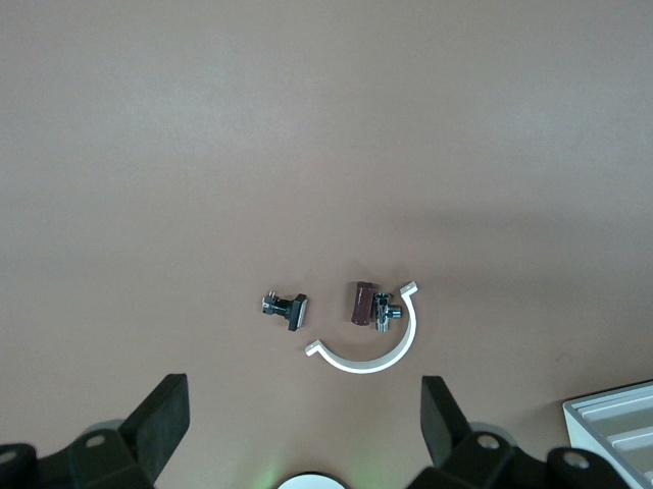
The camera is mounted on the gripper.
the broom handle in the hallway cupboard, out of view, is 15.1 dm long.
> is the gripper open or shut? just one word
open
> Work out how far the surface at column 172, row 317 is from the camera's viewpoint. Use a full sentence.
The scene depth at the surface at column 172, row 317 is 0.628 m.
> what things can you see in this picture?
there's a white curved piece, a dark brown cylinder, two small dark fittings with metallic parts, part of a pale tray, a white rounded thing at the bottom edge and the black gripper fingers.
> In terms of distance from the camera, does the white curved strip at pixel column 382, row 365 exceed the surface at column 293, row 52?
yes
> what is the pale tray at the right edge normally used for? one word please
storage
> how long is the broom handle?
the broom handle is 15.1 dm long.
